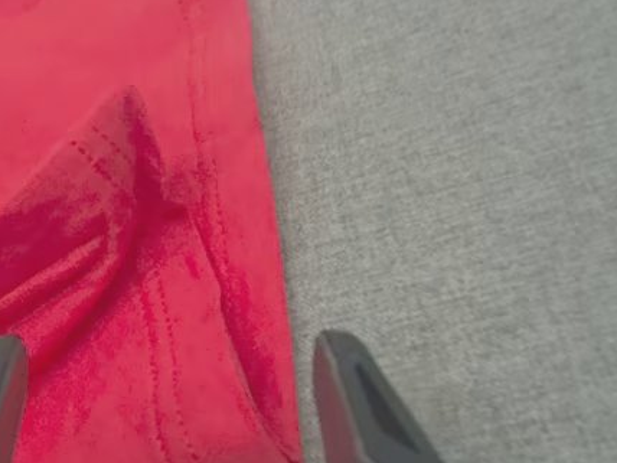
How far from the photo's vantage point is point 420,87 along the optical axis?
162 millimetres

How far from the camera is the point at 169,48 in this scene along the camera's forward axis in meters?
0.18

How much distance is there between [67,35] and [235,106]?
0.246 feet

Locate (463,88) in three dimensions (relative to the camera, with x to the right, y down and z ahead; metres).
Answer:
(0.031, -0.029, 0.158)

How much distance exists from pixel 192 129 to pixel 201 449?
0.254 ft

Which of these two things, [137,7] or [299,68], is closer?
[299,68]

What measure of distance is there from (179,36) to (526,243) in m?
0.10

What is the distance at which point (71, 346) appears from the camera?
0.14 meters

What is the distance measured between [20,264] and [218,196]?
4.4 cm

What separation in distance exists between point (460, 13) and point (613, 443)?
0.325 ft

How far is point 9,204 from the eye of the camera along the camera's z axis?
0.407 ft

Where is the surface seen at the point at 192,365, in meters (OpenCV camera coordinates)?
(-0.021, 0.024, 0.127)

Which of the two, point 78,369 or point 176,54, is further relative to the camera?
point 176,54

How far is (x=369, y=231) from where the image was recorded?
143 mm

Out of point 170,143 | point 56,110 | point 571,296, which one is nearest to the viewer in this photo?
point 571,296

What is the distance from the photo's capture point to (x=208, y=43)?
0.592 feet

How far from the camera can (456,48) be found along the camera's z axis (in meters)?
0.17

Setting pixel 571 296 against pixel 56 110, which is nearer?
pixel 571 296

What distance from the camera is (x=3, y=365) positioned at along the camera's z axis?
8.8 cm

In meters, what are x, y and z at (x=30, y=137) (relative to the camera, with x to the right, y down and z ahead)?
(-0.073, -0.025, 0.182)

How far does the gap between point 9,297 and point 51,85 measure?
0.08 meters

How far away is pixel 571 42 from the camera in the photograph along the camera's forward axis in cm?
15.8

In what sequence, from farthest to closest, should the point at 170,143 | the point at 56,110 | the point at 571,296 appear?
the point at 56,110, the point at 170,143, the point at 571,296
